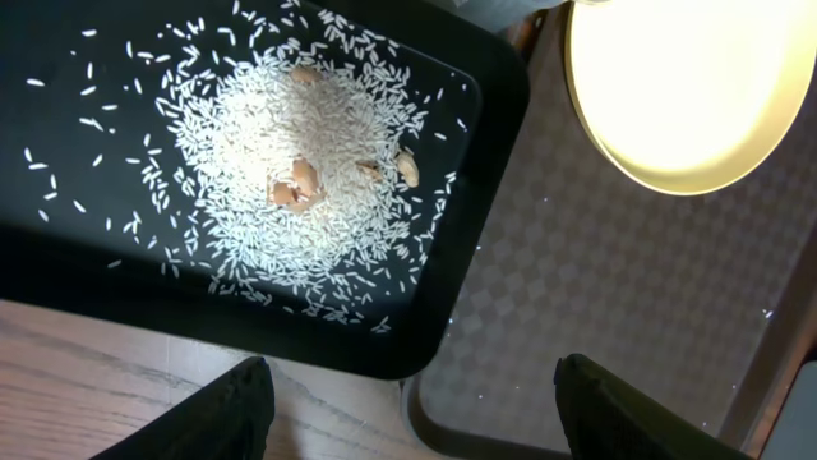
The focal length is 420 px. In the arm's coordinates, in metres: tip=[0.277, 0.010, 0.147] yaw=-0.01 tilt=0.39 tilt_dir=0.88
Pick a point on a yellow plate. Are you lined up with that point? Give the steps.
Yellow plate: pixel (691, 69)
Going straight down, the gripper lands at: (343, 248)
Error right in the picture ≈ 0.232 m
Error up in the picture ≈ 0.114 m
Picture right, in the arm's axes = (cos(yaw), sin(yaw)) = (cos(-0.01), sin(-0.01)) = (1.000, -0.010)
Picture up, in the arm's axes = (-sin(yaw), cos(yaw)) = (0.010, 1.000)
Move = error right · picture right + error up · picture up = 0.232 · (1.000, -0.010) + 0.114 · (0.010, 1.000) = (0.233, 0.112) m
Target = tip + move = (0.277, 0.010) + (0.233, 0.112) = (0.510, 0.122) m
Length of the move = √(0.233² + 0.112²) = 0.259 m
Lined up (within 0.02 m)? 0.259 ≥ 0.02, so no
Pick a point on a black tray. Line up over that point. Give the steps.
Black tray: pixel (60, 251)
Going straight down, the gripper lands at: (343, 248)
Error right in the picture ≈ -0.145 m
Error up in the picture ≈ 0.004 m
Picture right, in the arm's axes = (cos(yaw), sin(yaw)) = (cos(-0.01), sin(-0.01)) = (1.000, -0.010)
Picture up, in the arm's axes = (-sin(yaw), cos(yaw)) = (0.010, 1.000)
Move = error right · picture right + error up · picture up = -0.145 · (1.000, -0.010) + 0.004 · (0.010, 1.000) = (-0.145, 0.005) m
Target = tip + move = (0.277, 0.010) + (-0.145, 0.005) = (0.132, 0.015) m
Length of the move = √((-0.145)² + 0.005²) = 0.145 m
Already lined up (within 0.02 m)? 0.145 ≥ 0.02, so no
